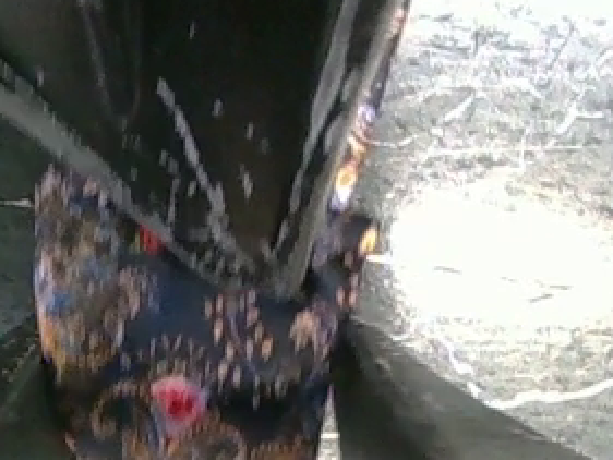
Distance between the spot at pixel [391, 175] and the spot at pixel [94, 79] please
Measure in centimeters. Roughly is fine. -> 7 centimeters.
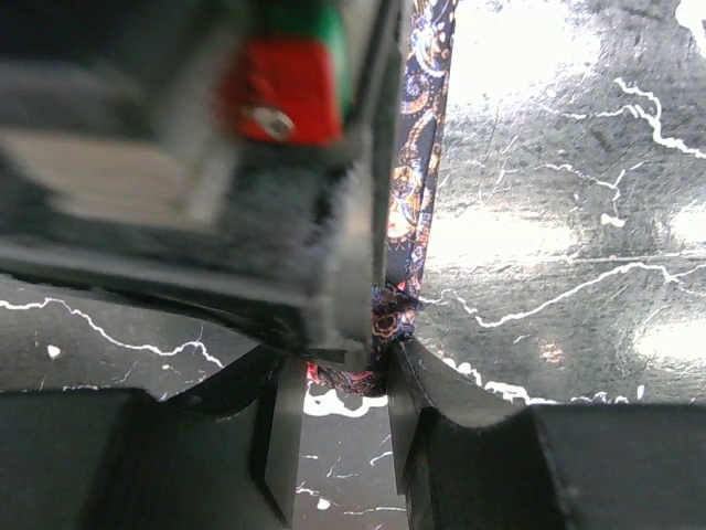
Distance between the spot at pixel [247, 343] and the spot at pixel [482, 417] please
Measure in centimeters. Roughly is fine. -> 11 centimeters.
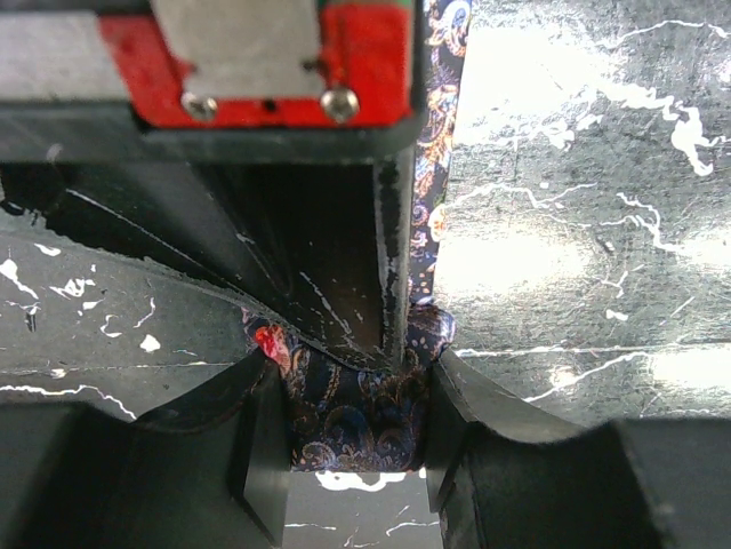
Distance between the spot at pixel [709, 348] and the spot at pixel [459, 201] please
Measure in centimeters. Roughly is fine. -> 12 centimeters.
